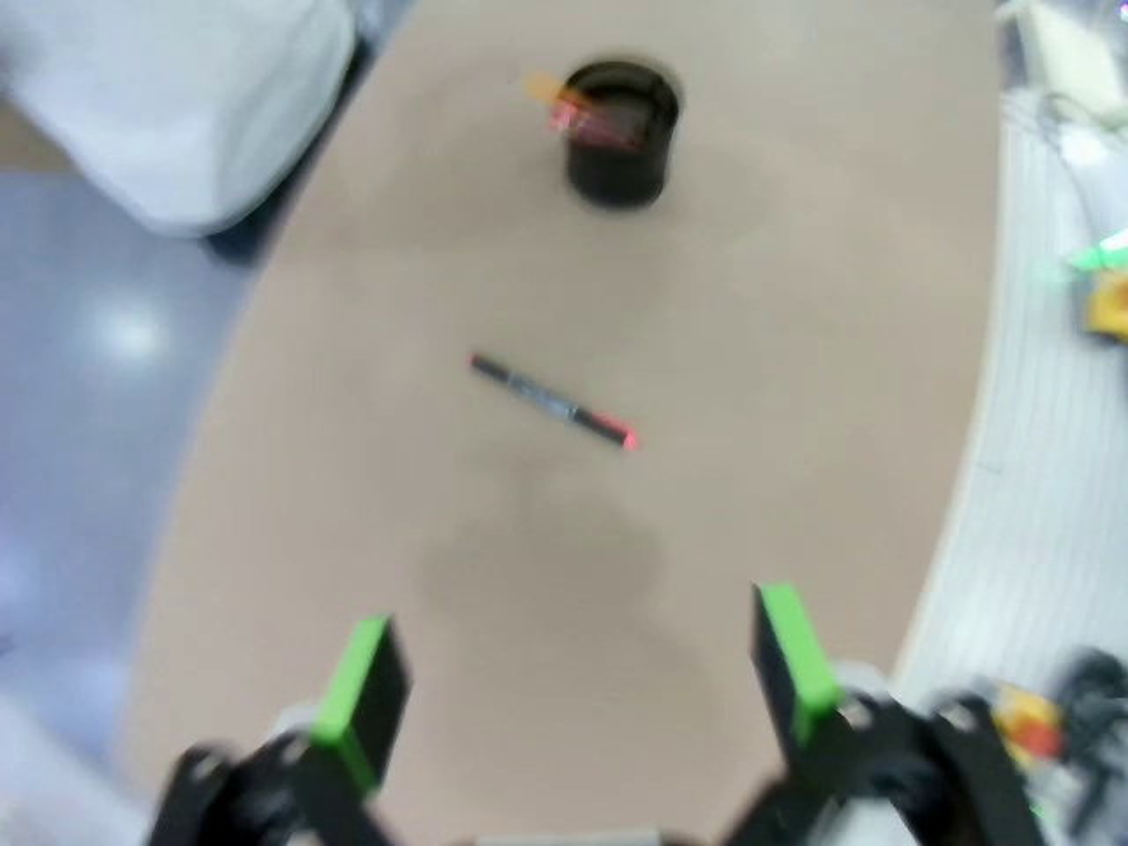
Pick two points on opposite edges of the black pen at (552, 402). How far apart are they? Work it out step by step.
True size ≈ 13.6 cm
Endpoints: (470, 362), (637, 443)
Size in pixels = √((637 − 470)² + (443 − 362)²) = 186 px
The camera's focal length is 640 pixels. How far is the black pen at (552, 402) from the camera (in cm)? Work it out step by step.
Depth = focal length × true size ÷ size in pixels = 640 × 13.6 ÷ 186 = 46.8 cm
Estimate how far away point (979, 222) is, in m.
0.477
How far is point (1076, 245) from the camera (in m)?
0.606
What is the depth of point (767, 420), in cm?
46.5
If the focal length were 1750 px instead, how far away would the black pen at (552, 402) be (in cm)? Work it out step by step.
Depth = focal length × true size ÷ size in pixels = 1750 × 13.6 ÷ 186 = 128.0 cm
